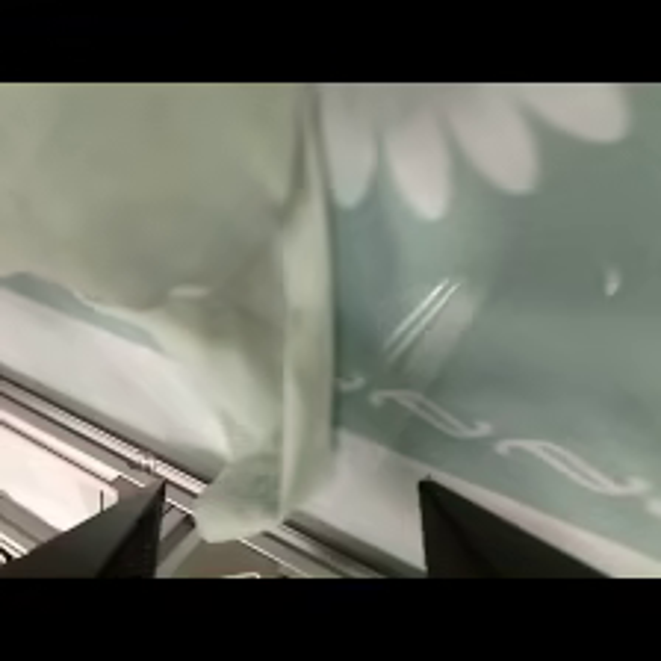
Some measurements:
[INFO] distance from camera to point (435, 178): 6.2 in
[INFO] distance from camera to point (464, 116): 5.7 in
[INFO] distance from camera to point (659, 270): 5.5 in
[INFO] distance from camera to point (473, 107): 5.6 in
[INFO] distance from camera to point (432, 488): 7.4 in
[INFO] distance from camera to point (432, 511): 7.1 in
